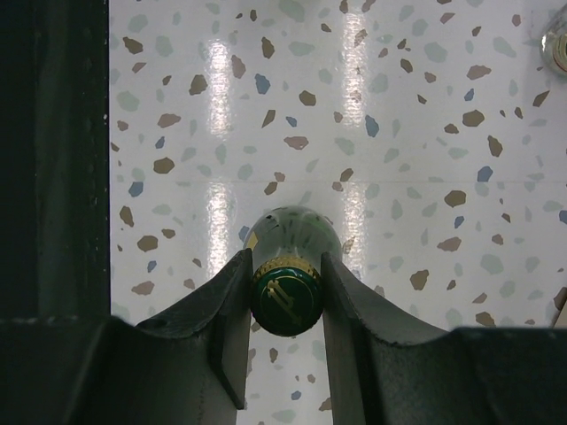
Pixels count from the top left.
camera-to-point at (439, 246) distance: 30.5 centimeters
camera range to the point at (107, 230): 31.0 centimeters
the point at (143, 267) depth estimate: 31.2 centimeters
